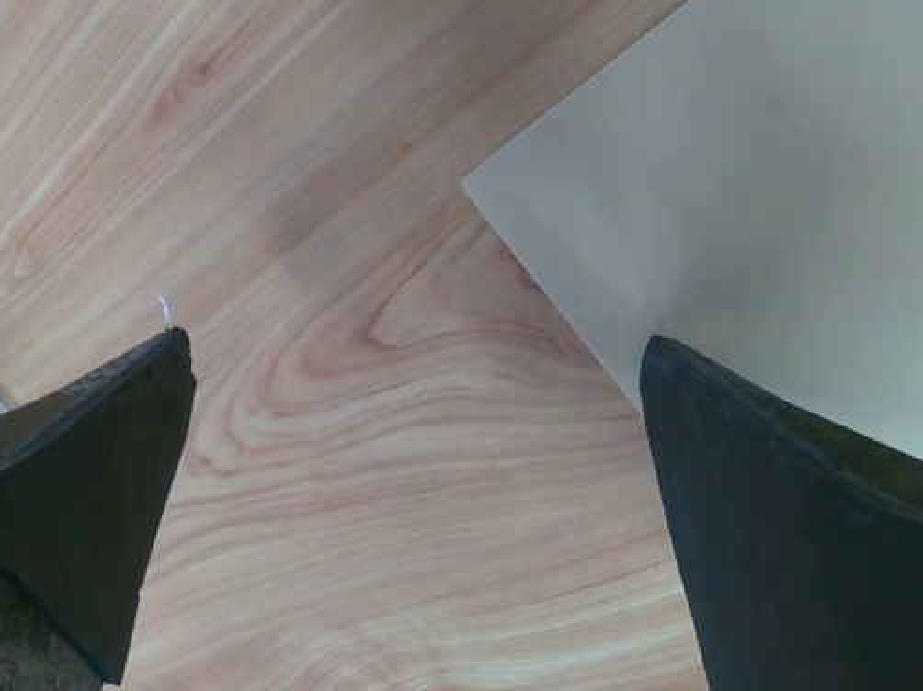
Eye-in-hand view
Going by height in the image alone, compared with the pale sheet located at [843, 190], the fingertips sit lower.
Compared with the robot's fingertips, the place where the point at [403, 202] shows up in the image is higher.
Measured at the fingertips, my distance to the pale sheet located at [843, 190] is 78 millimetres.
